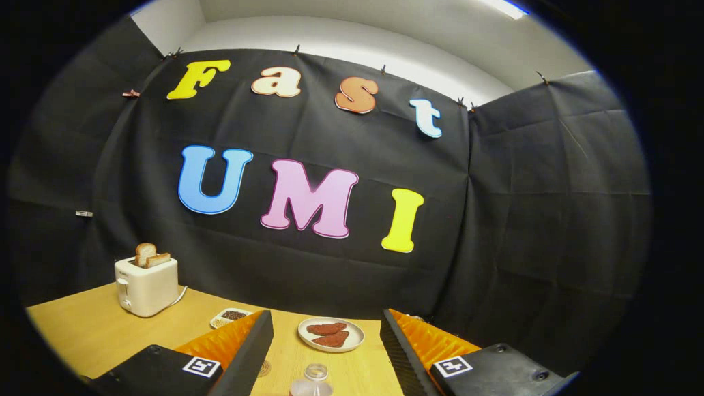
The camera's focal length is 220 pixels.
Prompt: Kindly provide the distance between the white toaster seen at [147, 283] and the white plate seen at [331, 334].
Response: 53.1 centimetres

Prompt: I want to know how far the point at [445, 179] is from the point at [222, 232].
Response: 101.3 centimetres

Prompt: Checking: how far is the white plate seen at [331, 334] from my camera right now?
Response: 49.5 centimetres

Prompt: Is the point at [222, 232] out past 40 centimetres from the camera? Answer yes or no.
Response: yes

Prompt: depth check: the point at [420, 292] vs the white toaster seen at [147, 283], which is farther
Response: the point at [420, 292]

